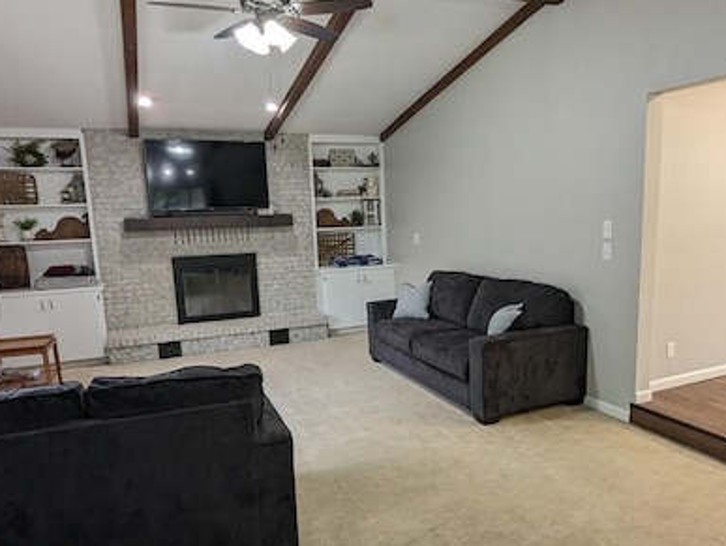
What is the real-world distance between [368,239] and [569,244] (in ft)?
11.8

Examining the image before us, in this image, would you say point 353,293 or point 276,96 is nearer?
point 276,96

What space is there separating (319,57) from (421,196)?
82.3 inches

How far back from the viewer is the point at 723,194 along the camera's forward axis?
4158mm

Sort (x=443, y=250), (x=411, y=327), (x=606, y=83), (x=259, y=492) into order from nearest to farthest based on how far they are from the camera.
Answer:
(x=259, y=492) → (x=606, y=83) → (x=411, y=327) → (x=443, y=250)

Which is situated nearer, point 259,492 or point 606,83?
point 259,492

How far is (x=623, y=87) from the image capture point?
3800 millimetres

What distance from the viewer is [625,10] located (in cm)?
377

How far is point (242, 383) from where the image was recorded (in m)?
2.31

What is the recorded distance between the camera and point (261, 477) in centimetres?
234

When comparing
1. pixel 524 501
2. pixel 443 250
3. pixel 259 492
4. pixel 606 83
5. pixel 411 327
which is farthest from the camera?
pixel 443 250

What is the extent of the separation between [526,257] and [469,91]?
172cm

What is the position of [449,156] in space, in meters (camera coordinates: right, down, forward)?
(0.88, -1.16, 5.89)

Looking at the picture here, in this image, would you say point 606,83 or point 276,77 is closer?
point 606,83

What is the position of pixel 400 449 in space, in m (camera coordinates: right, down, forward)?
(0.24, 1.12, 3.59)

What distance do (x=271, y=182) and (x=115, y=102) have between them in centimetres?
185

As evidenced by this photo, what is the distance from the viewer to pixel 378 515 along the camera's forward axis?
2.81 meters

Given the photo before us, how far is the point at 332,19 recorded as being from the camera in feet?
14.6

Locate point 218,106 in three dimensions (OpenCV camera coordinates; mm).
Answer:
(-1412, -1634, 5970)

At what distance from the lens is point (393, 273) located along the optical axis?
287 inches

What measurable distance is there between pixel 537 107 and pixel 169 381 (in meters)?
3.58

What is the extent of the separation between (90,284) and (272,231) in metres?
2.02

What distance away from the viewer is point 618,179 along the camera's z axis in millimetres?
3867
